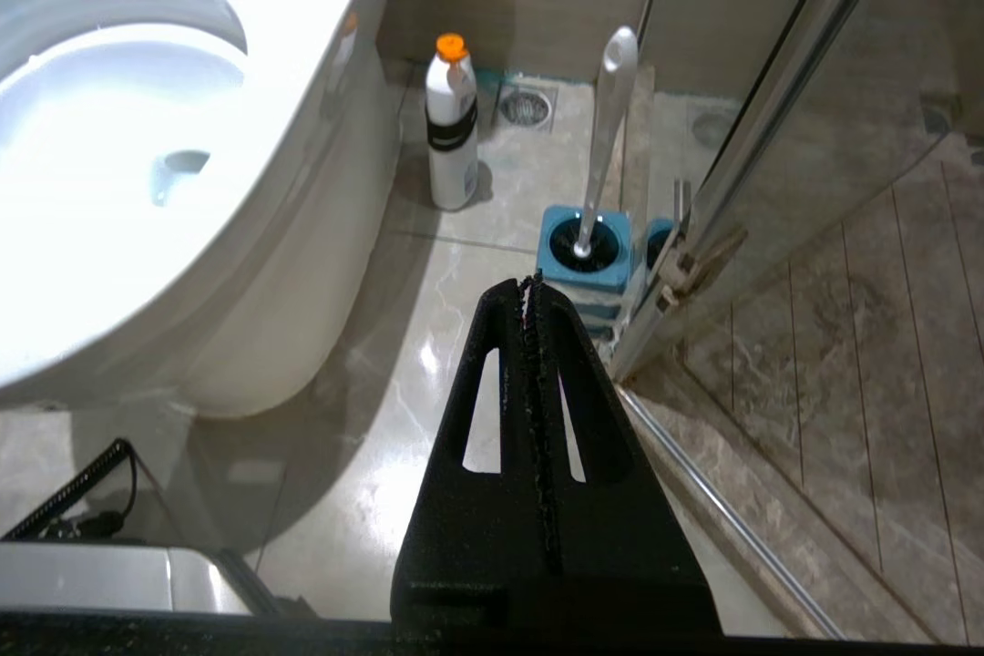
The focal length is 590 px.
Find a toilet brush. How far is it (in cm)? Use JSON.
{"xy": [585, 238], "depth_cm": 64.8}
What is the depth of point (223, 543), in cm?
69.9
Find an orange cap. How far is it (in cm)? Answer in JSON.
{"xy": [451, 46], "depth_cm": 66.5}
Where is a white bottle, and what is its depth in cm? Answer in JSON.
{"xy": [451, 87], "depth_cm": 69.7}
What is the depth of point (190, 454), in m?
0.753
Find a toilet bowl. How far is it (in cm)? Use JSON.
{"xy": [139, 144], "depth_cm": 63.2}
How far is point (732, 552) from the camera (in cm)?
65.7
